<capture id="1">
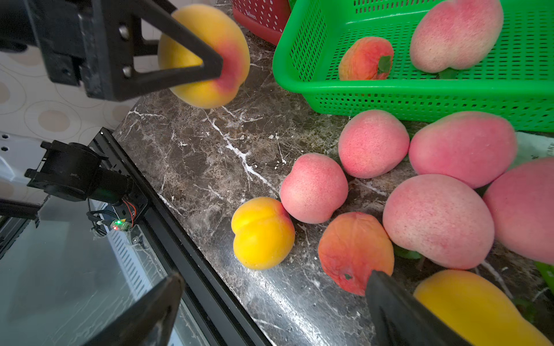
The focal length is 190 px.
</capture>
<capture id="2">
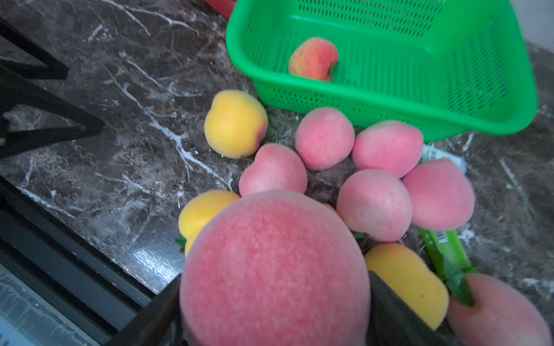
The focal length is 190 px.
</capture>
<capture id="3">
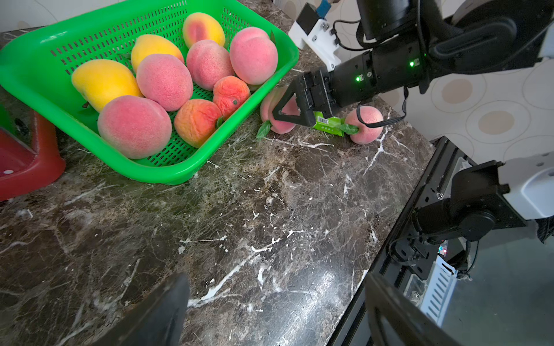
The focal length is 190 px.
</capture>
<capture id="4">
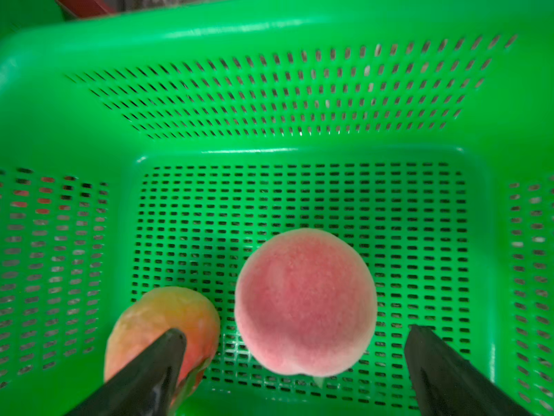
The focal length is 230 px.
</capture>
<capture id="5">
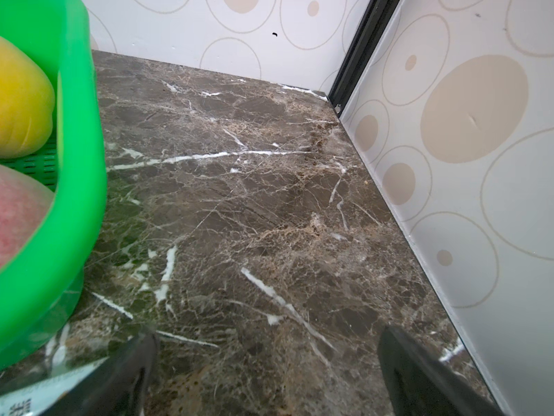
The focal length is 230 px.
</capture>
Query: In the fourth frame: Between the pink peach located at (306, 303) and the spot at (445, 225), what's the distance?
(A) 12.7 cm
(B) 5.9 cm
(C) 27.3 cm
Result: (A)
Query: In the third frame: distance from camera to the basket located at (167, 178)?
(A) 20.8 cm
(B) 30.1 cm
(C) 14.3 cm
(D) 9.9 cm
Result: (A)
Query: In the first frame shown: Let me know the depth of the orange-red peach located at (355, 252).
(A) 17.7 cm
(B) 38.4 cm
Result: (A)
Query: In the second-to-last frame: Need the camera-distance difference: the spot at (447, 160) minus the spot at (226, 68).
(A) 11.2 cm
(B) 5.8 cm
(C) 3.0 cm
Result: (C)
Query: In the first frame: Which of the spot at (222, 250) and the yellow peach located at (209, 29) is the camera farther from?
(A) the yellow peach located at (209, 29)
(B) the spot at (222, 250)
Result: (B)
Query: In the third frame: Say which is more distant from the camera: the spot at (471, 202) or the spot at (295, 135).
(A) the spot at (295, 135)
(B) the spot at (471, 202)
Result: (A)
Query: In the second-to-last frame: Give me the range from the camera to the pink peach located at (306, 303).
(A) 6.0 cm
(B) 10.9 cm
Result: (B)
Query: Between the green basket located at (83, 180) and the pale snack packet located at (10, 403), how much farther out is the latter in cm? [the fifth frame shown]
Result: 2.0 cm.
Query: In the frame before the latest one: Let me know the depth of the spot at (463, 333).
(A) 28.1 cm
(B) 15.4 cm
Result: (B)
